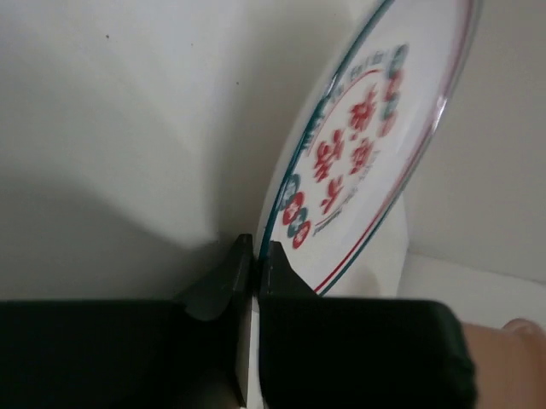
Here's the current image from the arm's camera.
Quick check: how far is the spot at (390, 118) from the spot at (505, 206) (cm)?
Around 35.9 centimeters
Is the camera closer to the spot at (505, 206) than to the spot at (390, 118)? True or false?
False
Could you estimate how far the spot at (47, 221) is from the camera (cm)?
Around 7.6 centimeters
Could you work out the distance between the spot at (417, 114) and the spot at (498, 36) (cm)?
Around 9.5 centimeters
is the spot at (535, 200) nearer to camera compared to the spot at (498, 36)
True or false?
False
